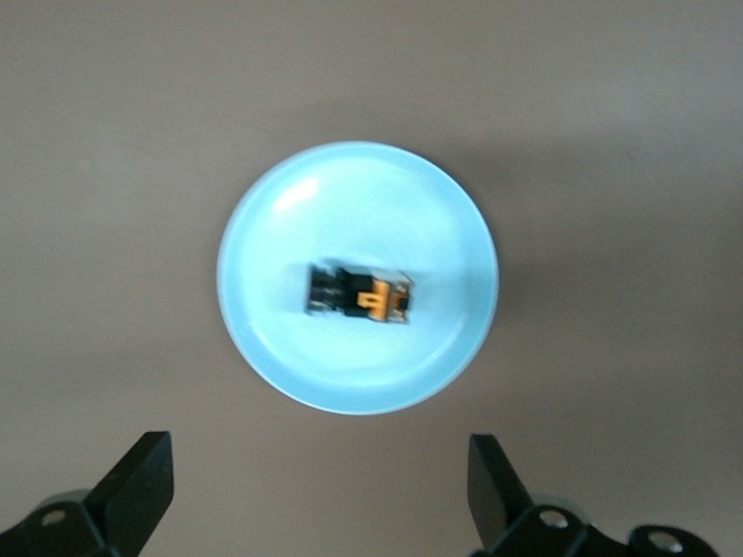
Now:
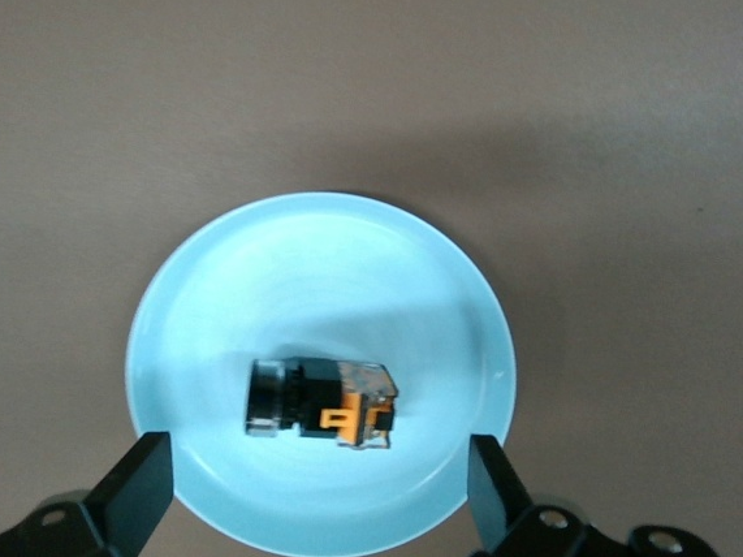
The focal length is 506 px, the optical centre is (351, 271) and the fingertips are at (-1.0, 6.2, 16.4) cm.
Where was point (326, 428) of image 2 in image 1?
[362, 307]
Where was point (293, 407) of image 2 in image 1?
[339, 292]
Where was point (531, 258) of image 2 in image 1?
[512, 196]
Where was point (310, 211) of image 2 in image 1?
[352, 158]
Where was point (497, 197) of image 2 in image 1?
[487, 150]
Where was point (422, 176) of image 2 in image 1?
[433, 134]
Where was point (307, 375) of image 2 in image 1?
[348, 271]
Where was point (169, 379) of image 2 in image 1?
[247, 279]
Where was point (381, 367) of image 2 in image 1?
[401, 272]
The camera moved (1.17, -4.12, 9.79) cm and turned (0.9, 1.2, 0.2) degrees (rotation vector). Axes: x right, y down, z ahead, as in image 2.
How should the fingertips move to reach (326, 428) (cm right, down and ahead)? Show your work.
In image 1: (362, 307)
Lens distortion: small
Corrected for the turn = (362, 307) rotated by (-0.9, -1.2, -0.2) degrees = (352, 315)
Shift in y = 315 − 428 = -113 px
Pixels from centre = 315 − 271 = 44 px
Depth = (focal length × move down − pixels from centre × move ahead) ÷ shift = (506 × (-4.12) − 44 × 9.79) ÷ (-113) = (-2084.72 − 430.76) ÷ (-113) = -2515.48 ÷ (-113) = 22.3 cm
Right of the camera = (x − centre x) × depth ÷ focal length = (326 − 351) × 22.3 ÷ 506 = -1.1 cm
Down from the camera = (y − centre y) × depth ÷ focal length = (428 − 271) × 22.3 ÷ 506 = 6.9 cm
From the fingertips = (right, down, depth) − fingertips = (-1.1, 6.9, 22.3) − (-1.0, 6.2, 16.4) = (-0.1, 0.7, 5.9) cm
Is that point where the fingertips would close? no
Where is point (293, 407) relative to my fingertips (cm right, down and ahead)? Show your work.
In image 1: (339, 292)
Lens distortion: small
Corrected for the turn = (339, 292) rotated by (-0.9, -1.2, -0.2) degrees = (328, 300)
Shift in y = 300 − 407 = -107 px
Pixels from centre = 300 − 271 = 29 px
Depth = (focal length × move down − pixels from centre × move ahead) ÷ shift = (506 × (-4.12) − 29 × 9.79) ÷ (-107) = (-2084.72 − 283.91) ÷ (-107) = -2368.63 ÷ (-107) = 22.1 cm
Right of the camera = (x − centre x) × depth ÷ focal length = (293 − 351) × 22.1 ÷ 506 = -2.5 cm
Down from the camera = (y − centre y) × depth ÷ focal length = (407 − 271) × 22.1 ÷ 506 = 5.9 cm
From the fingertips = (right, down, depth) − fingertips = (-2.5, 5.9, 22.1) − (-1.0, 6.2, 16.4) = (-1.5, -0.3, 5.7) cm
Is that point where the fingertips would close? no
